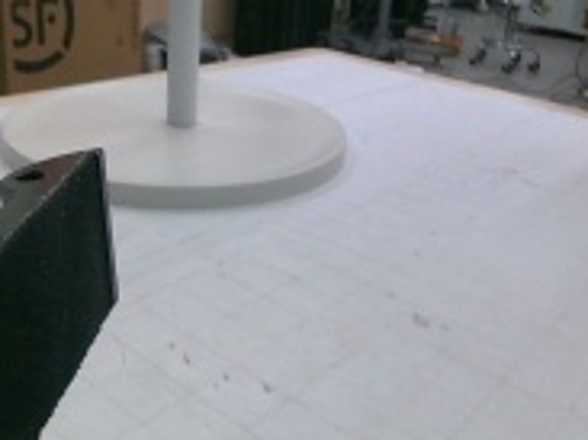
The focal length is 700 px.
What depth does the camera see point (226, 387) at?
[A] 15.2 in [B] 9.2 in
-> [B] 9.2 in
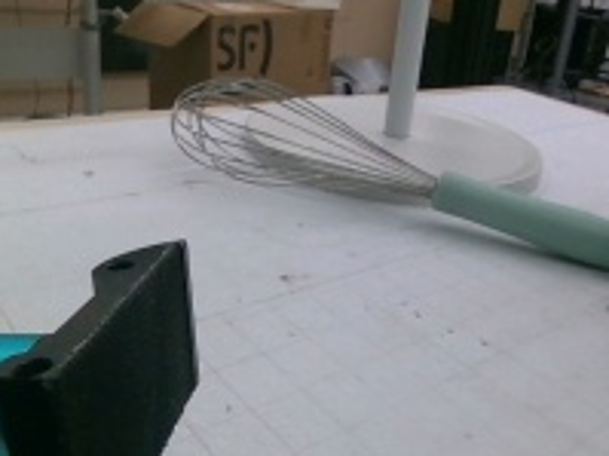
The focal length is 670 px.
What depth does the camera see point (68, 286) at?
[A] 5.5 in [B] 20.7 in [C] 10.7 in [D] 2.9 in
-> [C] 10.7 in
